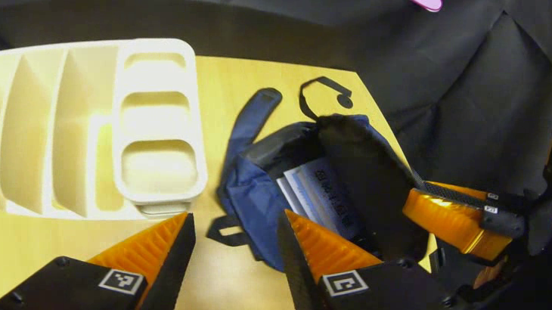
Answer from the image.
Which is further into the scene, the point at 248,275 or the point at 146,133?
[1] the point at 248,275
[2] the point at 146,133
[1] the point at 248,275
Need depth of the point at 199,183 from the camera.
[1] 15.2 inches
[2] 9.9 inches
[2] 9.9 inches
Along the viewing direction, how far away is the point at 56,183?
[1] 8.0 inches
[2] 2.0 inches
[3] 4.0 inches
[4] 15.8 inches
[1] 8.0 inches
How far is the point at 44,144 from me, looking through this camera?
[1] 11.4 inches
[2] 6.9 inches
[1] 11.4 inches
